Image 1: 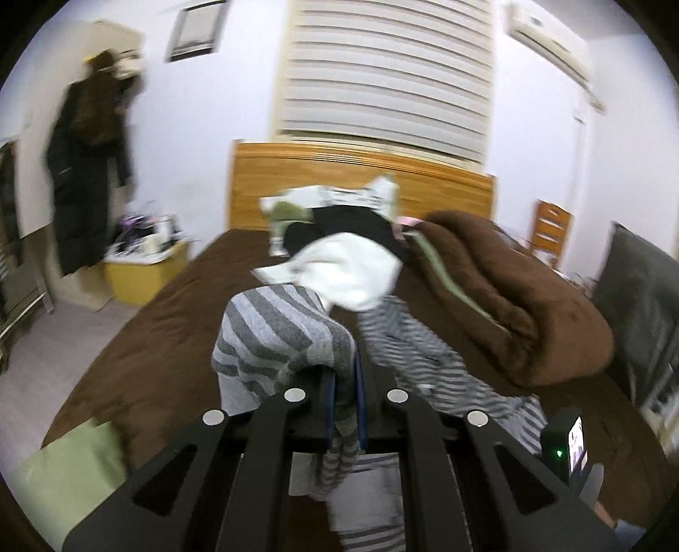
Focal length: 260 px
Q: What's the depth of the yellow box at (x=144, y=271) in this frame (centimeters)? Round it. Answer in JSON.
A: {"value_cm": 109}
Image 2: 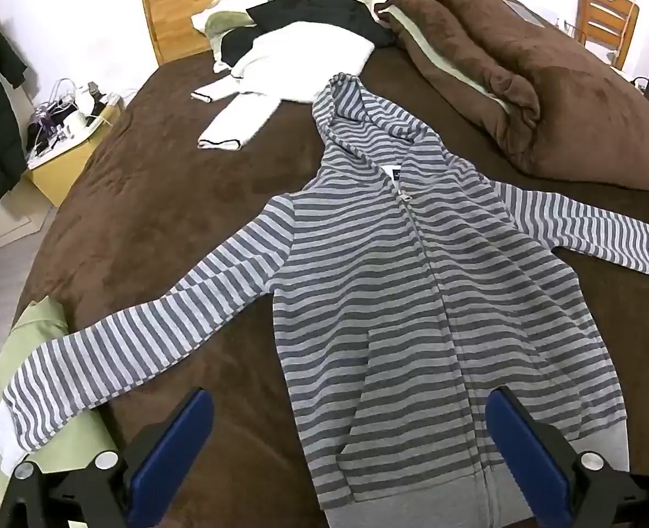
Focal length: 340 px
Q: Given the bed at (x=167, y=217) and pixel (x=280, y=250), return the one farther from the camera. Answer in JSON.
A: {"value": "bed at (x=167, y=217)"}
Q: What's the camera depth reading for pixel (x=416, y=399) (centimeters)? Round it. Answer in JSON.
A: {"value_cm": 32}
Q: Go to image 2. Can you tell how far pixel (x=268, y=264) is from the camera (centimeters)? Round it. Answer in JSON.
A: {"value_cm": 44}
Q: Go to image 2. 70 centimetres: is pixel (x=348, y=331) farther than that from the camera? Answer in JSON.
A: {"value": false}
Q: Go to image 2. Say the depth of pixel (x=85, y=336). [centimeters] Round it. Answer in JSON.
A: {"value_cm": 36}
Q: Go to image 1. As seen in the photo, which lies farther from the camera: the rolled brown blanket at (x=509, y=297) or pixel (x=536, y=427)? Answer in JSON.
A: {"value": "rolled brown blanket at (x=509, y=297)"}
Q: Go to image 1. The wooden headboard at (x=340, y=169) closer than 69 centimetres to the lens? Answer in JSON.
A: {"value": false}
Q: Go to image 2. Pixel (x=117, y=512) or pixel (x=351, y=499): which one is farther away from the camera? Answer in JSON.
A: {"value": "pixel (x=351, y=499)"}
